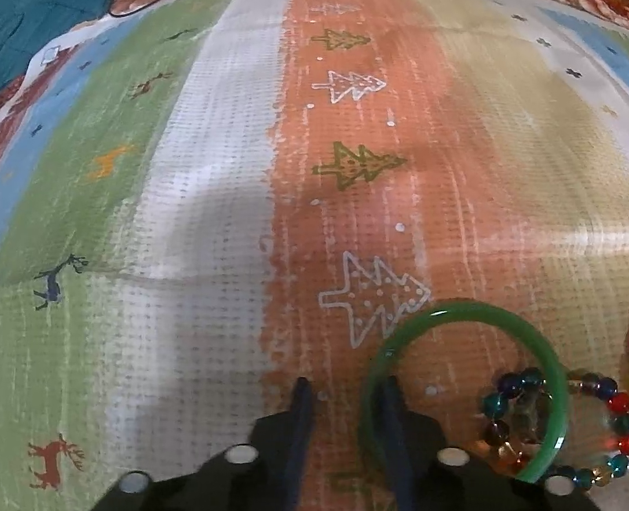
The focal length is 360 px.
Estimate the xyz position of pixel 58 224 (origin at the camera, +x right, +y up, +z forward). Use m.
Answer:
(-0.143, 0.023, 0.161)

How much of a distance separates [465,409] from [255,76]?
21.8cm

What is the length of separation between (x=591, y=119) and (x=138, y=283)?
282 mm

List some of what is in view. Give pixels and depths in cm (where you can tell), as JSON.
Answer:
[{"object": "teal garment", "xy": [21, 8]}, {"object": "green bangle", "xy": [456, 306]}, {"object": "thin multicolour bead bracelet", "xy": [613, 402]}, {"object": "striped cloth", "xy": [201, 281], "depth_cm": 13.4}]

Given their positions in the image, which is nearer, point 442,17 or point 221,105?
point 221,105

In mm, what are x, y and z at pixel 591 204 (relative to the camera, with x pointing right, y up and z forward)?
(137, 31, 138)

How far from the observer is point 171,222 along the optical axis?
15.1 cm

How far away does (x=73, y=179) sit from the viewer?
0.592 feet

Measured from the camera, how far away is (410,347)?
11.8 cm

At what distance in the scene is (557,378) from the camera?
0.324ft

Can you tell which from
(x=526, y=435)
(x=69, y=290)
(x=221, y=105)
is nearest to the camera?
(x=526, y=435)

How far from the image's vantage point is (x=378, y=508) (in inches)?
3.55

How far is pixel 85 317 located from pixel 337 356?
0.11 metres

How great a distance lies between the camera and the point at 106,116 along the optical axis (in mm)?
212

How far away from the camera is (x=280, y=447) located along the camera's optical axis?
0.252ft

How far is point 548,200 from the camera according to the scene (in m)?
0.14

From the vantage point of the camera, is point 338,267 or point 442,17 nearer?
point 338,267

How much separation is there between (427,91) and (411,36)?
0.273 feet
